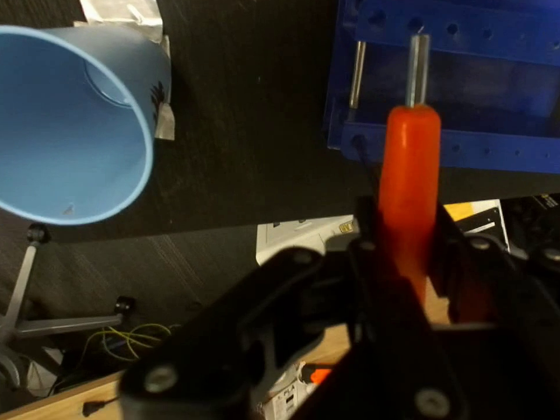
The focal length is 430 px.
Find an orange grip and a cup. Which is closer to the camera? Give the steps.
Orange grip: at (409, 182), depth ≈ 14.2 cm
Cup: at (64, 88), depth ≈ 26.9 cm
Comparison: 14.2 < 26.9
Closer: orange grip
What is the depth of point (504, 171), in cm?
36.8
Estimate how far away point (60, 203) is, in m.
0.202
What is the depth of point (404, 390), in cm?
6.8
